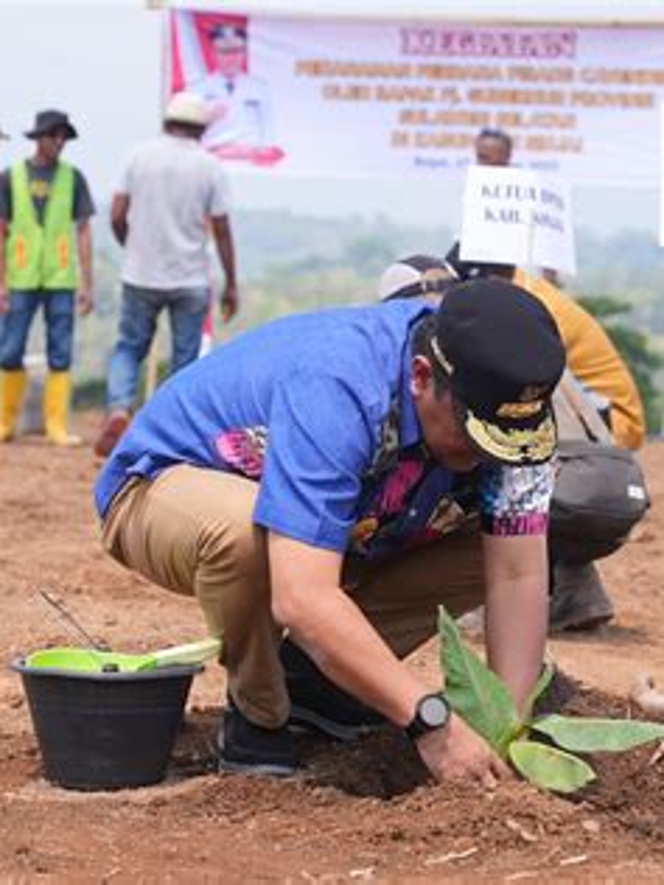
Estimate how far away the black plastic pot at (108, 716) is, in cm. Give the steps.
Opposite edges: (14, 669), (202, 669)
Physical span: about 36.6 cm
Span in pixels = 202 - 14 = 188 px
Focal length: about 2470 px
Distance from the camera = focal length * physical span / span in pixels = 2470 * 36.6 / 188 = 480.9 cm
